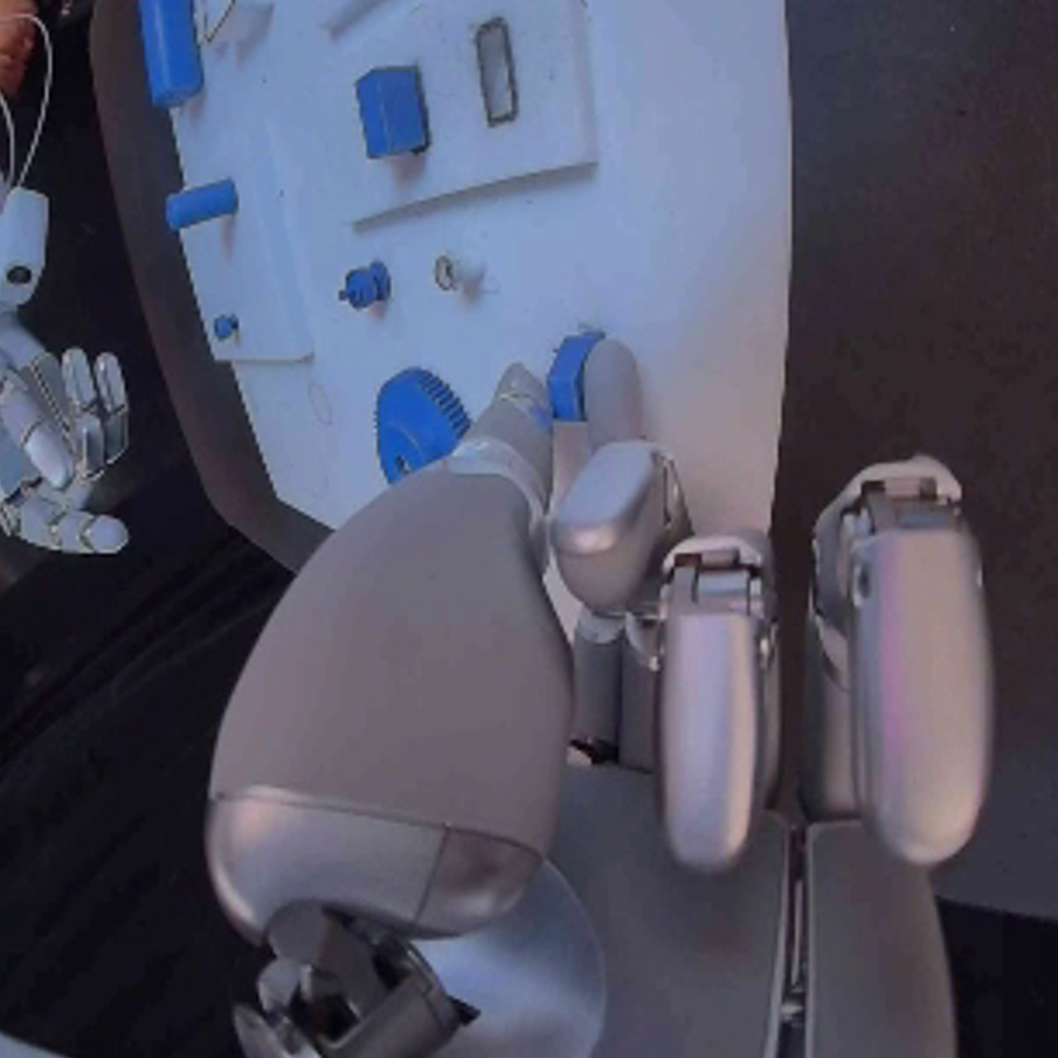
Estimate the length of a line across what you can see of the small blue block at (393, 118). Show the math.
Real size ≈ 2.3 cm
Edge pixels: (386, 72), (399, 154)
Size in the image = √((399 - 386)² + (154 - 72)²) = 83 px
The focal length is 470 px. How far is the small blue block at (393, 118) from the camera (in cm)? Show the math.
Depth = focal length × real size / size in the image = 470 × 2.3 / 83 = 13.0 cm
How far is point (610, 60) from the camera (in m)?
0.106
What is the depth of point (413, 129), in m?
0.132
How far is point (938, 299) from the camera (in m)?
0.089
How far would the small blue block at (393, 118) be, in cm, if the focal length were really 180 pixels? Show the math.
Depth = focal length × real size / size in the image = 180 × 2.3 / 83 = 5.0 cm
